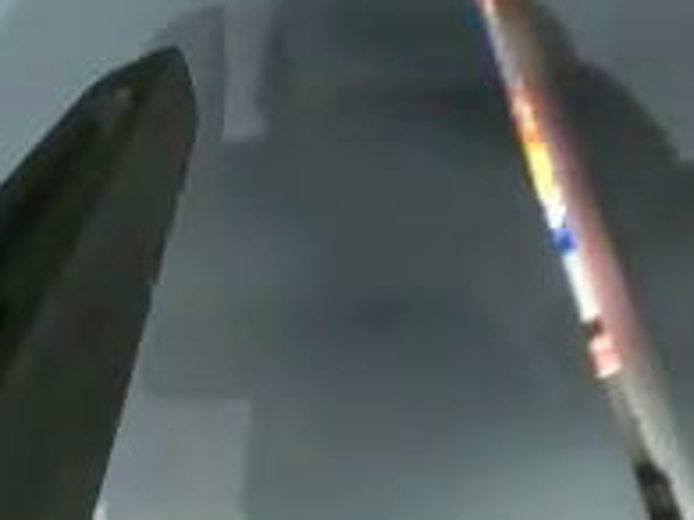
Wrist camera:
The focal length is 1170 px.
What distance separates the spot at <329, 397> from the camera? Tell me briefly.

From where the picture was taken, the spot at <329, 397> is about 15.0 centimetres away.

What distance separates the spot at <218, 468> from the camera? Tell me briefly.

From where the picture was taken, the spot at <218, 468> is about 15.0 centimetres away.

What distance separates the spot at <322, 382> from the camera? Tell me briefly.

From where the picture was taken, the spot at <322, 382> is about 15.0 centimetres away.

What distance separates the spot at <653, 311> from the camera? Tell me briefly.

From where the picture was taken, the spot at <653, 311> is about 14.8 centimetres away.

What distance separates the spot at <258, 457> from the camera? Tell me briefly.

From where the picture was taken, the spot at <258, 457> is about 15.0 centimetres away.

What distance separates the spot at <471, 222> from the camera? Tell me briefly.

From where the picture was taken, the spot at <471, 222> is about 15.1 centimetres away.

